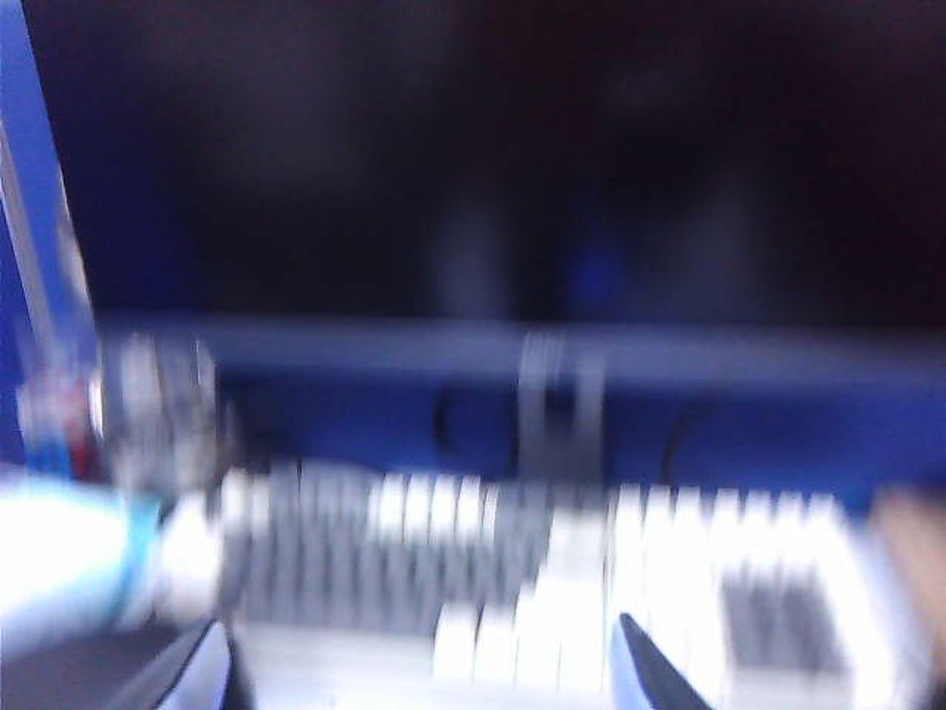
Q1. The keyboard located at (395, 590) closer than 700 mm to the fingertips?
A1. yes

